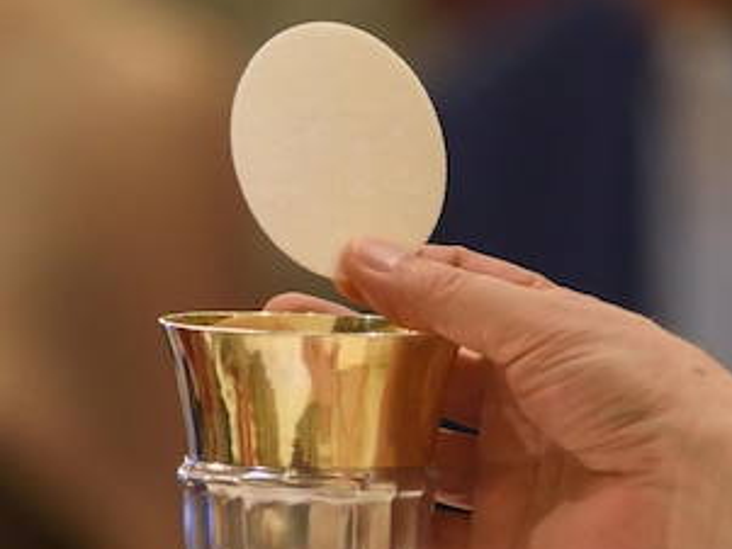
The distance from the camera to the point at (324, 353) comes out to 114.3 cm.
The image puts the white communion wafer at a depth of 119.5 cm.
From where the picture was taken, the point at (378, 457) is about 116.5 cm away.
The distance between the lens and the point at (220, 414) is 116.0 cm.
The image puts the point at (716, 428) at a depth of 127.1 cm.
